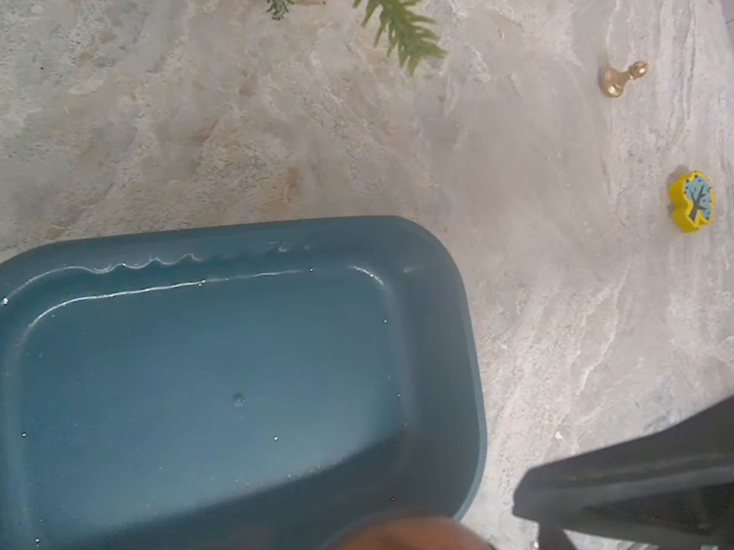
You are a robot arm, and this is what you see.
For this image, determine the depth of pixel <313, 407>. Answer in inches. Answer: Pixel <313, 407> lies at roughly 13.2 in from the camera.
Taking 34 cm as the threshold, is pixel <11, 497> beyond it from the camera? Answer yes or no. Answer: No.
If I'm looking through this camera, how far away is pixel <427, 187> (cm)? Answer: The distance between the lens and pixel <427, 187> is 38.4 cm.
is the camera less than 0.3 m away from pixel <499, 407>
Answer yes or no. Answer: No.
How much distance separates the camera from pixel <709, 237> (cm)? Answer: The distance from the camera to pixel <709, 237> is 52.0 cm.
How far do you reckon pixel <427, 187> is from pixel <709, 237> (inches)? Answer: Pixel <427, 187> and pixel <709, 237> sit about 12.9 in from each other.
